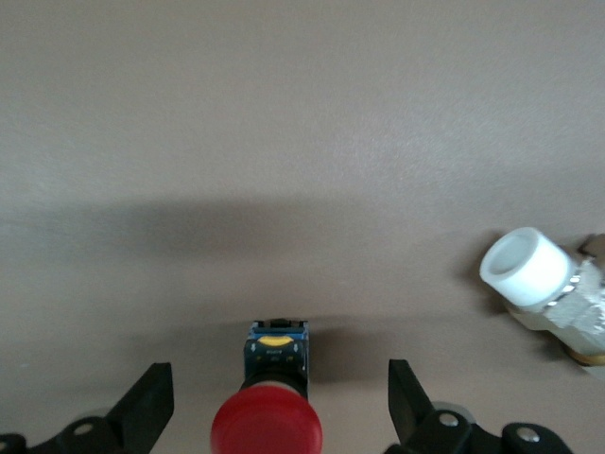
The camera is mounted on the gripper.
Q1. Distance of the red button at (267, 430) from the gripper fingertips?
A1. 4.0cm

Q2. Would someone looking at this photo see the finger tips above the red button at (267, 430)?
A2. yes

